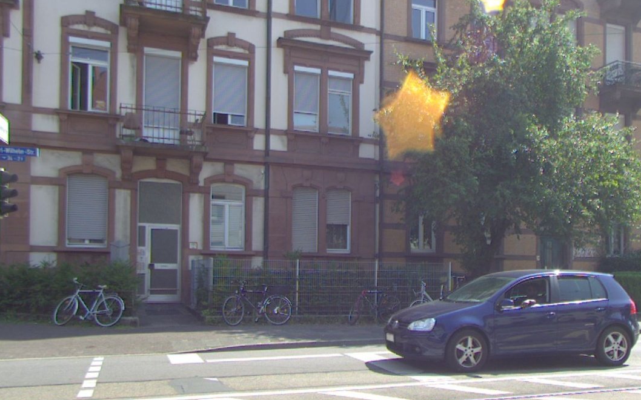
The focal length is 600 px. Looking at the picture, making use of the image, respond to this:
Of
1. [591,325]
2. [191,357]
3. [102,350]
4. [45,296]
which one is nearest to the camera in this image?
[591,325]

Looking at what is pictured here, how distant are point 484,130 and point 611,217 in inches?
169

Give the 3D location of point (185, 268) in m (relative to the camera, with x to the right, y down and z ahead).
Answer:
(-4.08, 2.01, 18.14)

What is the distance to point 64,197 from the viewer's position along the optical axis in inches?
689

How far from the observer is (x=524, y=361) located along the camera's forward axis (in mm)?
9096

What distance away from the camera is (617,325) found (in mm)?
9088

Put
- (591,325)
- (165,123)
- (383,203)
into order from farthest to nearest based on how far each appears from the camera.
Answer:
(383,203), (165,123), (591,325)

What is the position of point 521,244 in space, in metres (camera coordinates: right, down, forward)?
(7.58, 1.62, 22.20)

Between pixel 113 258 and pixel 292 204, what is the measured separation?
6492 mm

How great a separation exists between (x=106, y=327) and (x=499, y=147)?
10.1 metres

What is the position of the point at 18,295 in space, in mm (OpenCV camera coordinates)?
(-7321, 2237, 14622)

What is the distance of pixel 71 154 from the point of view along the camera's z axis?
17.5m

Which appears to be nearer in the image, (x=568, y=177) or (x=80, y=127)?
(x=568, y=177)

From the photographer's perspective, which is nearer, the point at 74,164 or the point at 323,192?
the point at 74,164

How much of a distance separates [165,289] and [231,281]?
4.54 m

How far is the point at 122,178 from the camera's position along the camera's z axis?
17.8 metres

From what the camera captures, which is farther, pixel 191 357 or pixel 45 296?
pixel 45 296

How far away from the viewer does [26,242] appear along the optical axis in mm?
16798

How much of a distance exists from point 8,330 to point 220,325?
4.31m

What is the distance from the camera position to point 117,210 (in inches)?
698

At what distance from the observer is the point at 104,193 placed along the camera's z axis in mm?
17744

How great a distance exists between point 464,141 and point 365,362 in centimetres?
767

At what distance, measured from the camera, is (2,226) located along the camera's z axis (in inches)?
654
